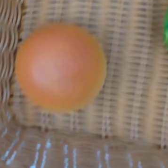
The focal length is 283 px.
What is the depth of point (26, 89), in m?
0.196
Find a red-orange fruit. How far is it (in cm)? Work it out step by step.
Location: (60, 67)
Opposite edges: (25, 40), (95, 95)
Size in pixels = sqrt((95 - 25)**2 + (95 - 40)**2) = 89 px
True size ~ 6.2 cm
Distance from the camera = focal length * true size / size in pixels = 283 * 6.2 / 89 = 19.7 cm
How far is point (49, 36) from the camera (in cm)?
19.0
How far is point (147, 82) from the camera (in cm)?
23.3
